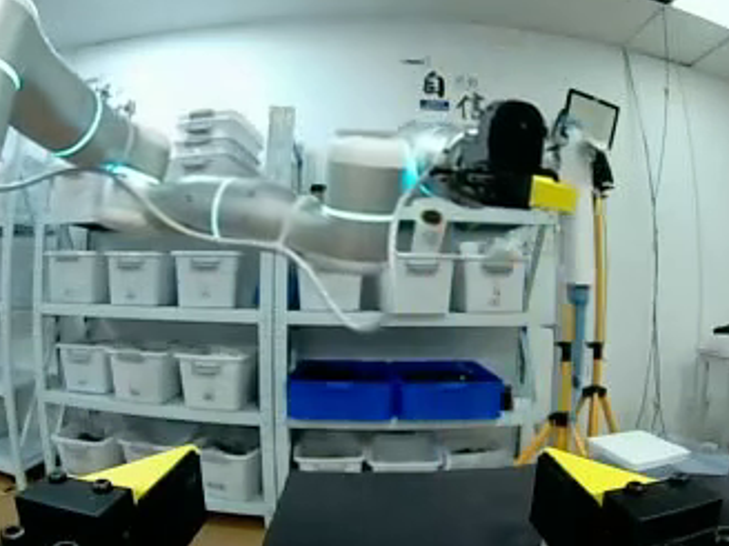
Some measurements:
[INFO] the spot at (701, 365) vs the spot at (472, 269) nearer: The spot at (472, 269).
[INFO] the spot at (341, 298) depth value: 1.87 metres.
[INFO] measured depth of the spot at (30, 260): 2.07 metres.
